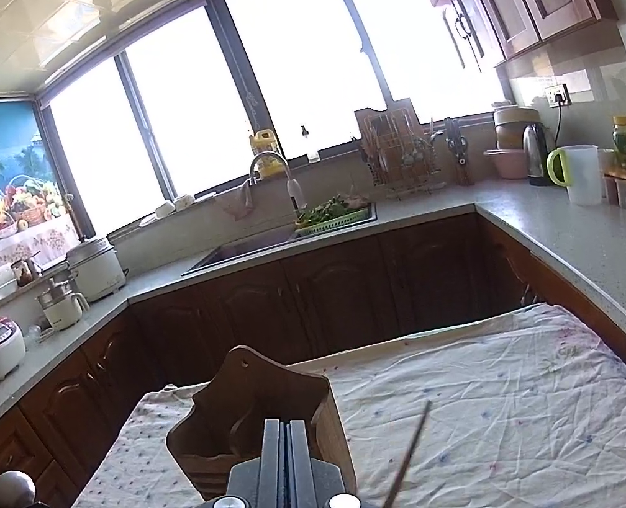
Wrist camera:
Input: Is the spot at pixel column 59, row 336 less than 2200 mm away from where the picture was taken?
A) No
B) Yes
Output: B) Yes
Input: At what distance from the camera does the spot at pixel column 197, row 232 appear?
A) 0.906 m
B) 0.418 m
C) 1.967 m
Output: C) 1.967 m
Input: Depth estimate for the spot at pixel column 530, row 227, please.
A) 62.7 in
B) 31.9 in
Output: B) 31.9 in
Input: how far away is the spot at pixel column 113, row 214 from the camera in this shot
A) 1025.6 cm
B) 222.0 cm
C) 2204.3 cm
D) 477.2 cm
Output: B) 222.0 cm
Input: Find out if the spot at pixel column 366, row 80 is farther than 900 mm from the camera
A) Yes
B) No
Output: A) Yes
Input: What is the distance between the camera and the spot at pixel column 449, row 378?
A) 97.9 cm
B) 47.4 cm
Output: B) 47.4 cm
